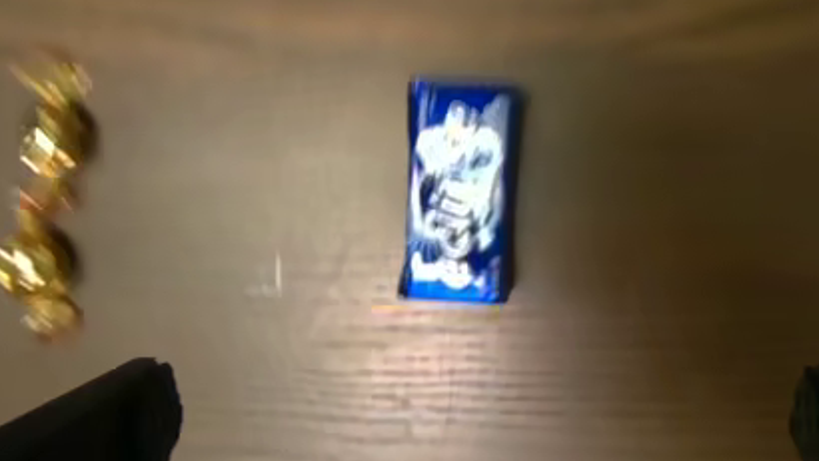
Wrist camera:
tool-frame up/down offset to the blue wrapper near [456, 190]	41 millimetres down.
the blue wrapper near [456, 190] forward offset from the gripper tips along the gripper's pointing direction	118 millimetres.
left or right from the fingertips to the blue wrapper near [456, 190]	Left.
